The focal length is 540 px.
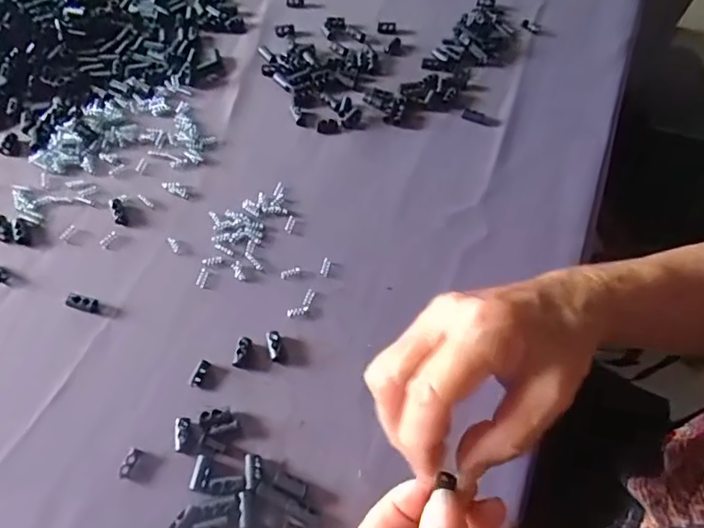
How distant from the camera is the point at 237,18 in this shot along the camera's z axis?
19.78 inches

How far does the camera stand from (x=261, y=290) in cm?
35.6

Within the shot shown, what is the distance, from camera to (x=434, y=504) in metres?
0.238

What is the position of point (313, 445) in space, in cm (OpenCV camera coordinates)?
(-2.2, 10.4, 30.6)

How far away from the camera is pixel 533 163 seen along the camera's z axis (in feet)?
1.463

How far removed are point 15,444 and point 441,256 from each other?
29.2cm

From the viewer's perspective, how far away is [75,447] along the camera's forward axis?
0.290 meters

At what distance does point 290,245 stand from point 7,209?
0.663ft

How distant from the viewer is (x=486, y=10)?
21.16 inches

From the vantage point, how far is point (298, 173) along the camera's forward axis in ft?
1.349

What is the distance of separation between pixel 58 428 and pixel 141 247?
0.417 feet

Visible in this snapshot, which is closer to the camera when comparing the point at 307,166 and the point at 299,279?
the point at 299,279

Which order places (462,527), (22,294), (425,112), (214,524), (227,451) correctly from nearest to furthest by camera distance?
(462,527), (214,524), (227,451), (22,294), (425,112)

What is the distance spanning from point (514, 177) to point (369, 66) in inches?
6.40

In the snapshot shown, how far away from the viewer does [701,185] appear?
70.2 cm

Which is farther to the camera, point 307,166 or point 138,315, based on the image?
point 307,166

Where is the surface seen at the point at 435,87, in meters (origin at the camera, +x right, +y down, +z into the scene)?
(0.073, -0.155, 0.477)

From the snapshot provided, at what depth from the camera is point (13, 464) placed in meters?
0.282

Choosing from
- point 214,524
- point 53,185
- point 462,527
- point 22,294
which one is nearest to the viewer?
point 462,527

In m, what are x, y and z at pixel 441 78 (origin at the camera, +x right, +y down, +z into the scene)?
(0.079, -0.165, 0.484)

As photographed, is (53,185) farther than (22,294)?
Yes

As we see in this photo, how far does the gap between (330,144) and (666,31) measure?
97.1cm

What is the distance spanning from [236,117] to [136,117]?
0.080m
